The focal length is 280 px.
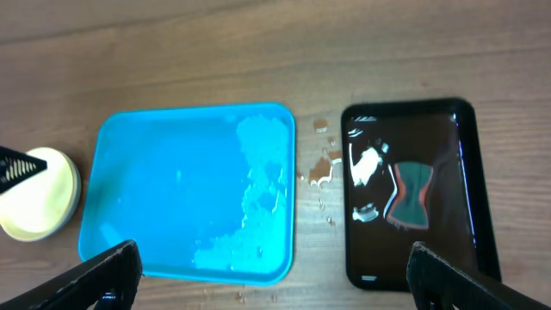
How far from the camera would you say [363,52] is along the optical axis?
1.638 ft

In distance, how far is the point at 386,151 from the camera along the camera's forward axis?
0.445 meters

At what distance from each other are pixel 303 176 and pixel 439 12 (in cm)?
37.2

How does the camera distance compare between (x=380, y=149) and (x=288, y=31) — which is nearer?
(x=380, y=149)

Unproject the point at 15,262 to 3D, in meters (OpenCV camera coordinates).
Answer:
(-0.529, 0.223, 0.571)

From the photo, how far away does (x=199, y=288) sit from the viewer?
1.530 ft

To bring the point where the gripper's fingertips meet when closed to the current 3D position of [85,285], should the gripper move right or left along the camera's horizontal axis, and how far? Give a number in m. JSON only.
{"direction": "left", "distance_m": 0.046}

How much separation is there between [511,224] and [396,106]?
0.226 meters

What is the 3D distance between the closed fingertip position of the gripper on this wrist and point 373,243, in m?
0.370

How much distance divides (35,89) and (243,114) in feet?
1.851

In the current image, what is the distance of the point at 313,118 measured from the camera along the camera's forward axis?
1.612 ft

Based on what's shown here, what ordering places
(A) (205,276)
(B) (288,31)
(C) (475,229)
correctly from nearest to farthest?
1. (C) (475,229)
2. (A) (205,276)
3. (B) (288,31)

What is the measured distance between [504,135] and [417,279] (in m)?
0.445

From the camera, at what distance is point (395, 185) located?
429mm

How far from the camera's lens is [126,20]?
0.666 m

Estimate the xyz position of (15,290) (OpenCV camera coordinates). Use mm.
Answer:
(-515, 273, 554)

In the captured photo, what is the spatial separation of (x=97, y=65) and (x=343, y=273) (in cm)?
69.1

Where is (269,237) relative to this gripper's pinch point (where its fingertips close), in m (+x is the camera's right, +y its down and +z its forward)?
(-0.005, 0.102, 0.362)

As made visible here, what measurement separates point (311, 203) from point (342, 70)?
0.243m

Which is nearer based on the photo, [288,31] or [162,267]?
[162,267]

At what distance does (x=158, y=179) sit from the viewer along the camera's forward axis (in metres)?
0.535

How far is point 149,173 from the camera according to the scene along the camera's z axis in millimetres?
543

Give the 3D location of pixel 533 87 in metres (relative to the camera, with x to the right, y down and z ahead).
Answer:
(0.394, -0.100, 0.419)

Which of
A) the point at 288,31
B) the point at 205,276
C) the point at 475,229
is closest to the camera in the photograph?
the point at 475,229

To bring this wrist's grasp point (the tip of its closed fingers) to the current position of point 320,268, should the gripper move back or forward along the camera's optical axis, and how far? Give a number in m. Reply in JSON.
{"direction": "forward", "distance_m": 0.334}

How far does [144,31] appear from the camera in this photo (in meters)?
0.644
